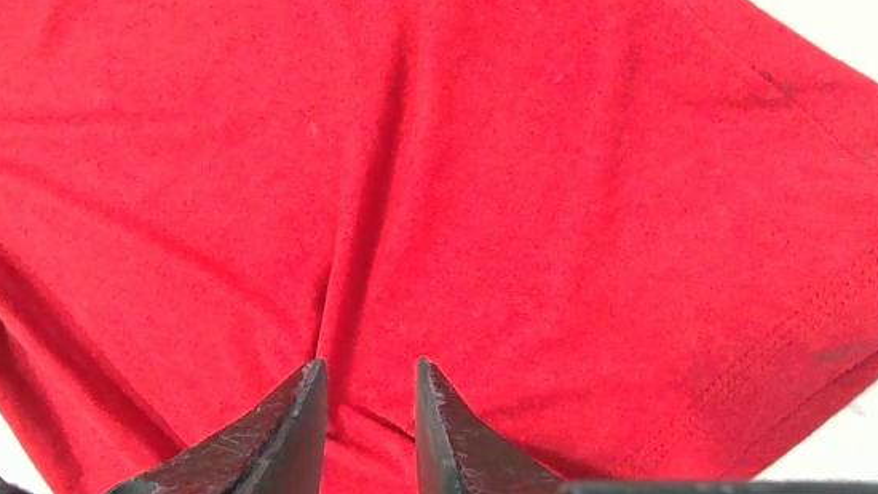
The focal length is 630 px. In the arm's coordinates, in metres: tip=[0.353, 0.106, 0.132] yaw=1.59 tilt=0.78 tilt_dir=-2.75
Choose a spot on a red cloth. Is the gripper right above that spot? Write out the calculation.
Red cloth: at (184, 157)
Going straight down, the gripper lands at: (480, 301)
Offset right in the image: about -0.143 m
Offset up in the image: about 0.062 m
Image right, in the arm's axes = (cos(yaw), sin(yaw)) = (cos(1.59), sin(1.59)) = (-0.019, 1.000)
Image up, in the arm's axes = (-sin(yaw), cos(yaw)) = (-1.000, -0.019)
Move = offset right * image right + offset up * image up = -0.143 * (-0.019, 1.000) + 0.062 * (-1.000, -0.019) = (-0.059, -0.144) m
New position = tip + move = (0.353, 0.106) + (-0.059, -0.144) = (0.294, -0.038) m
Length of the move = sqrt((-0.059)^2 + (-0.144)^2) = 0.156 m
Lined up (within 0.02 m)? 0.156 >= 0.02, so no
